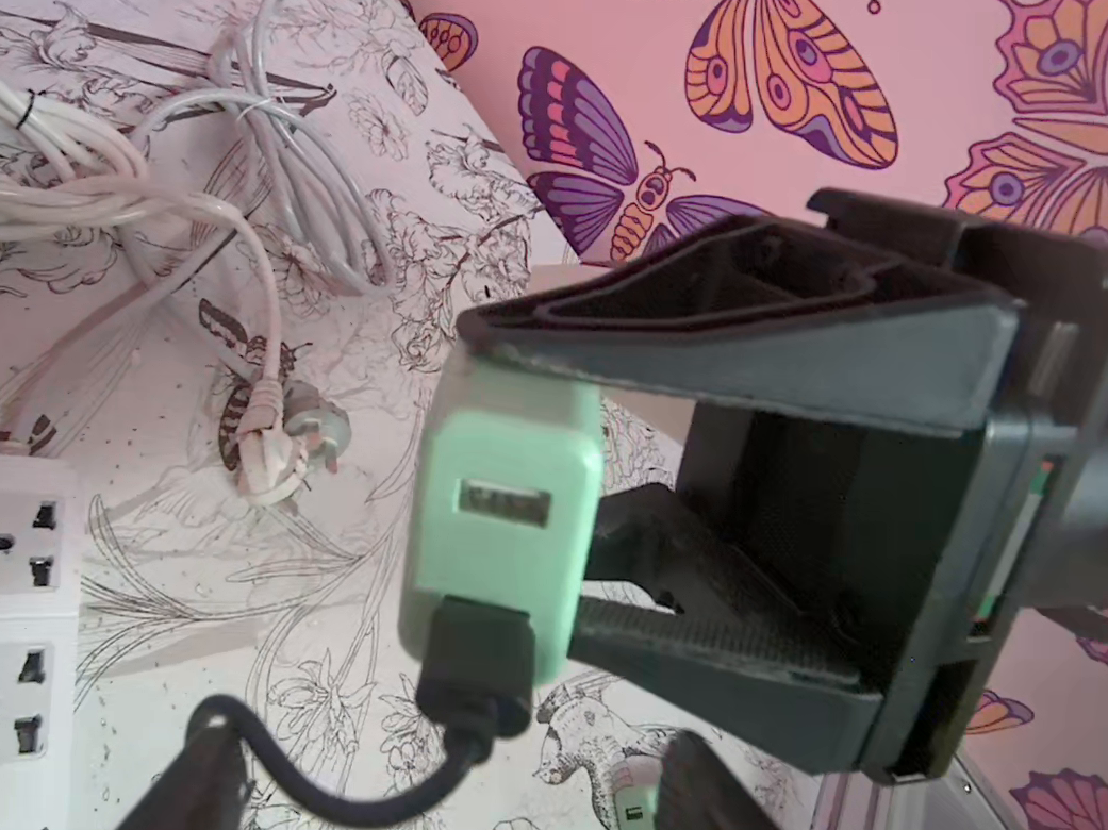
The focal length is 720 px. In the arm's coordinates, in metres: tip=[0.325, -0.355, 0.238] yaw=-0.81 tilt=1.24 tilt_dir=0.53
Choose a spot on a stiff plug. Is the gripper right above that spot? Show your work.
Stiff plug: at (475, 671)
Going straight down, the gripper lands at: (457, 770)
Gap right in the picture ≈ -0.002 m
Gap up in the picture ≈ 0.009 m
Picture right, in the arm's axes = (cos(yaw), sin(yaw)) = (cos(-0.81), sin(-0.81)) = (0.689, -0.724)
Picture up, in the arm's axes = (-sin(yaw), cos(yaw)) = (0.724, 0.689)
Move = gap right × picture right + gap up × picture up = -0.002 × (0.689, -0.724) + 0.009 × (0.724, 0.689) = (0.005, 0.008) m
Target = tip + move = (0.325, -0.355) + (0.005, 0.008) = (0.330, -0.347) m
Distance to move = √(0.005² + 0.008²) = 0.009 m
Lined up (within 0.02 m)? 0.009 < 0.02, so yes
